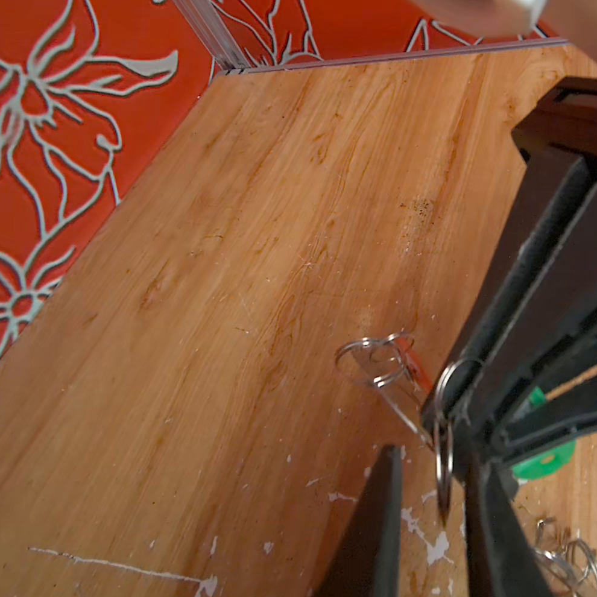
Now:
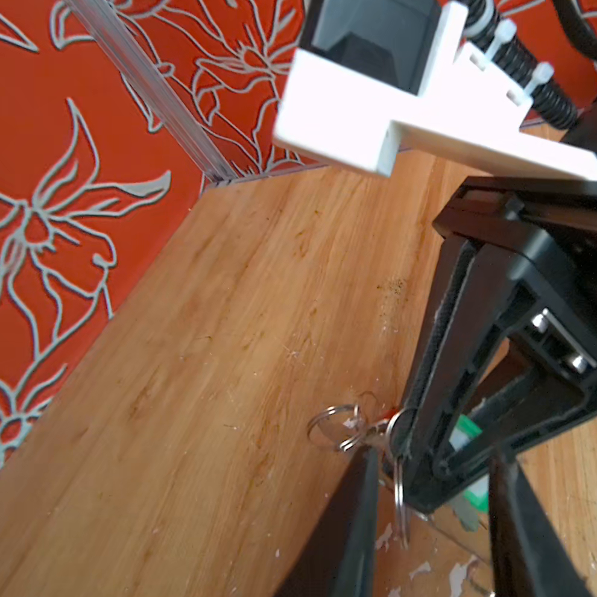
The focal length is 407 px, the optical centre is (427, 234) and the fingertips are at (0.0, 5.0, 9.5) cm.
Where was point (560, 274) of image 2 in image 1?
out of view
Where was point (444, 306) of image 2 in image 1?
[535, 240]
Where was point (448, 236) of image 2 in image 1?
[538, 149]
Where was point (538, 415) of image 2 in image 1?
out of view
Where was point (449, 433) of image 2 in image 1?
[520, 402]
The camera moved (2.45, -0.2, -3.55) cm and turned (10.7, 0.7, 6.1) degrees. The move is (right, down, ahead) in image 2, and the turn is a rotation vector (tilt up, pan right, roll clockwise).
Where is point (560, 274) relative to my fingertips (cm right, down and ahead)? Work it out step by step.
Same point in image 1: out of view, so can't triangulate
Estimated depth ≈ 11.6 cm
Right of the camera = (x - centre x) × depth / focal length = (560 - 427) × 11.6 / 407 = 3.8 cm
Down from the camera = (y - centre y) × depth / focal length = (274 - 234) × 11.6 / 407 = 1.1 cm
From the fingertips = (right, down, depth) - fingertips = (3.8, 1.1, 11.6) - (0.0, 5.0, 9.5) = (3.8, -3.9, 2.1) cm
If I closed now, would that point be between the fingertips? no
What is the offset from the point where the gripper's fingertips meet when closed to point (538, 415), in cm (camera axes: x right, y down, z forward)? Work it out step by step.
Same point in image 1: out of view, so can't triangulate
Estimated depth ≈ 13.4 cm
Right of the camera ≈ 3.7 cm
Down from the camera ≈ 5.6 cm
From the fingertips = (right, down, depth) - fingertips = (3.7, 5.6, 13.4) - (0.0, 5.0, 9.5) = (3.7, 0.6, 3.9) cm
If I closed now, would that point be between the fingertips? no
